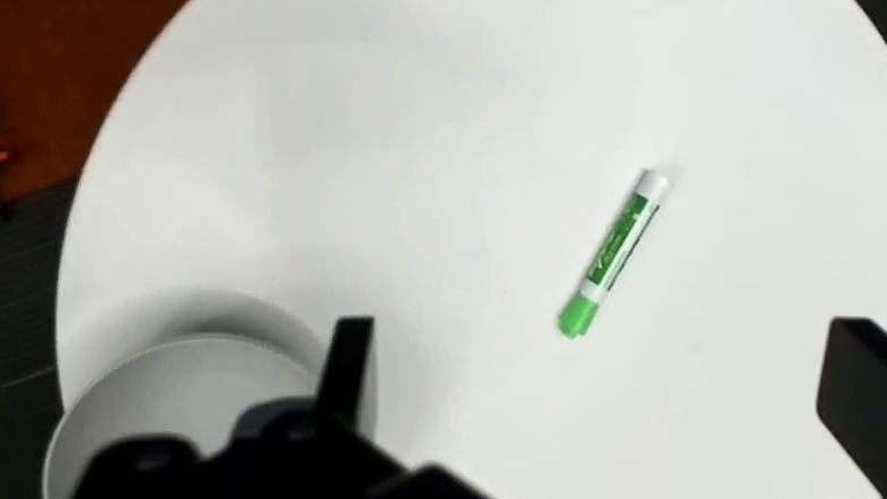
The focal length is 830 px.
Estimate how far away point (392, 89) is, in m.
0.495
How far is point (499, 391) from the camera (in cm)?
54.7
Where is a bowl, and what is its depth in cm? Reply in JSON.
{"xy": [187, 392], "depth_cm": 51.3}
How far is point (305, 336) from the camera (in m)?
0.520
